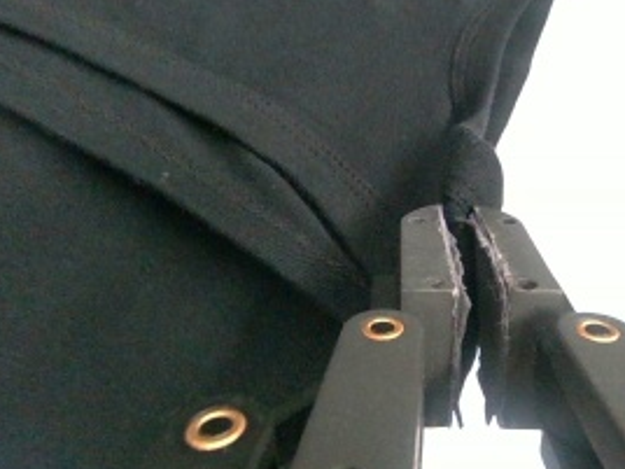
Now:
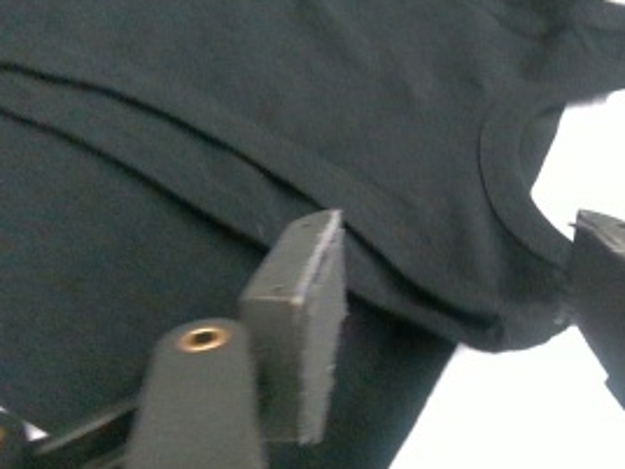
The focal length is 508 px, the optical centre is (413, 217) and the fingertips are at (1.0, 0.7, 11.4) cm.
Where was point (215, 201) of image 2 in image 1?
[120, 149]
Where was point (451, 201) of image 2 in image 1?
[413, 135]
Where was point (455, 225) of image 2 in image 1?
[416, 167]
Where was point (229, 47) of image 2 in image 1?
out of view
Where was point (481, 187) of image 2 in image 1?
[451, 113]
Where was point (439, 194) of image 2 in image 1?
[399, 127]
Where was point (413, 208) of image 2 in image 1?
[366, 149]
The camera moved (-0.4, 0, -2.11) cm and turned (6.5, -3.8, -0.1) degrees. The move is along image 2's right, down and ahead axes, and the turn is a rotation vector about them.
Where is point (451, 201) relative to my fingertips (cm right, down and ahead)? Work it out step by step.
In image 1: (413, 135)
Lens distortion: small
Without the rotation = (413, 135) rotated by (-6.5, 3.8, 0.1) degrees = (447, 193)
Shift in y = 193 - 201 = -8 px, too small to triangulate
Estimated depth ≈ 18.3 cm
Right of the camera = (x - centre x) · depth / focal length = (451 - 413) · 18.3 / 508 = 1.4 cm
Down from the camera = (y - centre y) · depth / focal length = (201 - 217) · 18.3 / 508 = -0.6 cm
Offset = (right, down, depth) - fingertips = (1.4, -0.6, 18.3) - (1.0, 0.7, 11.4) = (0.4, -1.3, 6.9) cm
Would closing now pinch that exact spot? no
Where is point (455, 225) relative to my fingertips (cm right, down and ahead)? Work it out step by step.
In image 1: (416, 167)
Lens distortion: small
Without the rotation = (416, 167) rotated by (-6.5, 3.8, 0.1) degrees = (450, 225)
Shift in x = 450 - 455 = -5 px, too small to triangulate
Estimated depth ≈ 17.7 cm
Right of the camera = (x - centre x) · depth / focal length = (455 - 413) · 17.7 / 508 = 1.5 cm
Down from the camera = (y - centre y) · depth / focal length = (225 - 217) · 17.7 / 508 = 0.3 cm
Offset = (right, down, depth) - fingertips = (1.5, 0.3, 17.7) - (1.0, 0.7, 11.4) = (0.5, -0.4, 6.3) cm
Would closing now pinch that exact spot? no
